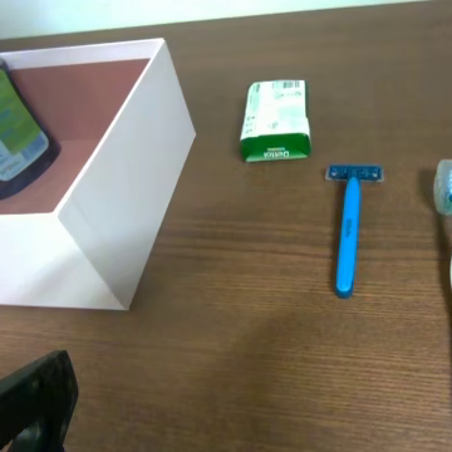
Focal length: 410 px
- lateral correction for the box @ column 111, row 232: Left.
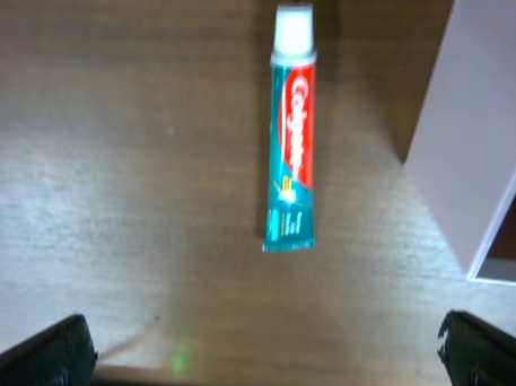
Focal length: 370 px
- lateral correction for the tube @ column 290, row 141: Right.
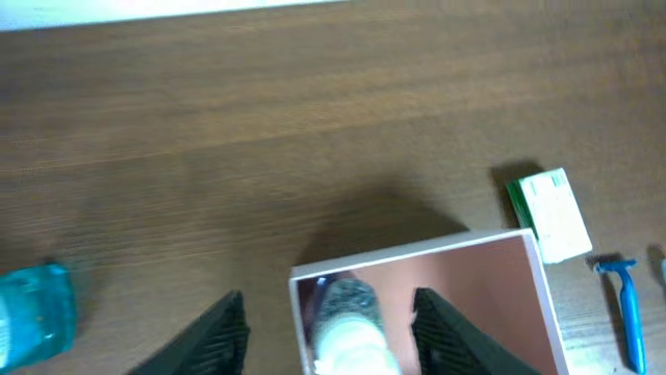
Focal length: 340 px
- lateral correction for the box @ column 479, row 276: Right.
